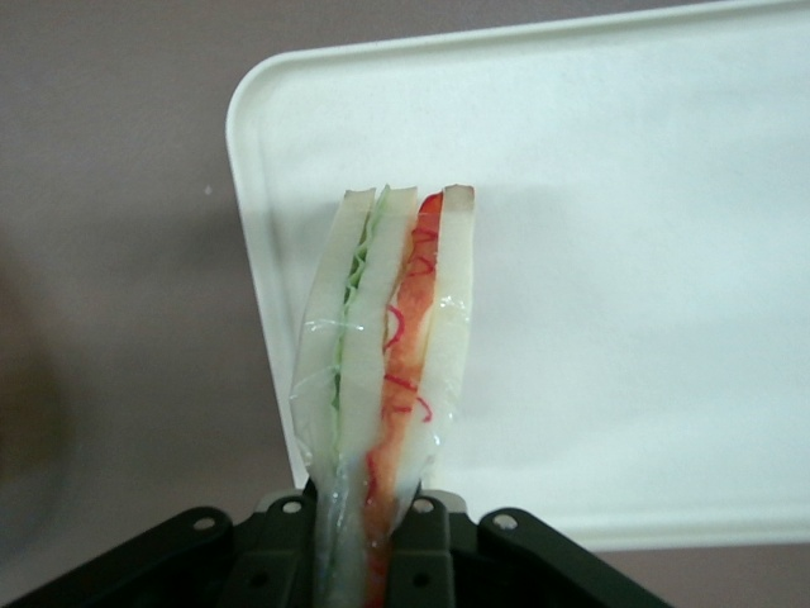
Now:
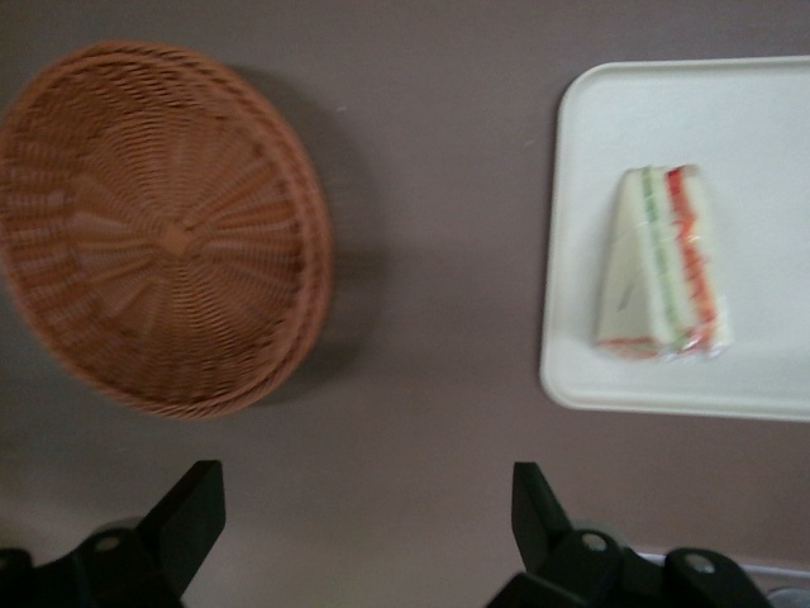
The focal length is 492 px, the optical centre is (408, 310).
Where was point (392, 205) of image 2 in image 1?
[41, 304]
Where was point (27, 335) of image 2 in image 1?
out of view
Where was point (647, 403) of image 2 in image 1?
hidden
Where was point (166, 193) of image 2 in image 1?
out of view
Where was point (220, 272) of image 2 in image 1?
out of view
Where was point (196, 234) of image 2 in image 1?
out of view
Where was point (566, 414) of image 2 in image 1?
hidden
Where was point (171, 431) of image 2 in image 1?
out of view
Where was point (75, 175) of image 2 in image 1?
out of view
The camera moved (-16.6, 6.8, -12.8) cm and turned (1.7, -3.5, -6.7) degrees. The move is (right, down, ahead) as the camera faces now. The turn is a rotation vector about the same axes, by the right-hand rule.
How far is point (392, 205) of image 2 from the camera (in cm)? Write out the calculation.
Same point in image 1: (41, 304)
Lens distortion: small
Without the rotation = (41, 304) rotated by (-1.7, 3.5, 6.7) degrees = (88, 279)
Shift in x = 88 - 392 = -304 px
Pixels from centre = 88 - 408 = -320 px
Depth = (focal length * move right - pixels from centre * move ahead) / shift = (492 * (-16.6) - (-320) * (-12.8)) / (-304) = (-8167.2 - 4096) / (-304) = -12263.2 / (-304) = 40.3 cm
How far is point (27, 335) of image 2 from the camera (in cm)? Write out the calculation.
Same point in image 1: out of view, so can't triangulate
Estimated depth: about 48.6 cm
